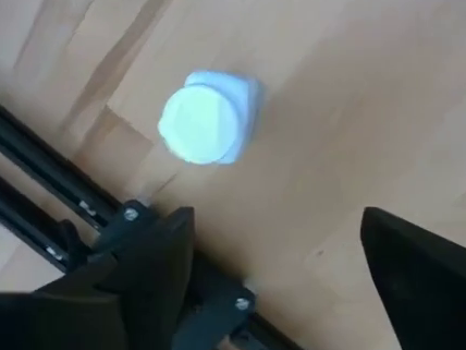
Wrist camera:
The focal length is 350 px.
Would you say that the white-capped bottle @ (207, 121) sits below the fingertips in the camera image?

No.

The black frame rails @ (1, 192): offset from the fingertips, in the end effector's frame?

Shift 21.1 centimetres left, 6.2 centimetres down and 16.6 centimetres forward.

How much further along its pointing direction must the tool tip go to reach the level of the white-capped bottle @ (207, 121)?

Around 7.0 centimetres forward.

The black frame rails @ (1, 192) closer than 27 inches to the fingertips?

Yes.

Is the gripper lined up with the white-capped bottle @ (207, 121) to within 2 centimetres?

No.

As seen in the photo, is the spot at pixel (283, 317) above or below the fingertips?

The spot at pixel (283, 317) appears below the fingertips in the photo.

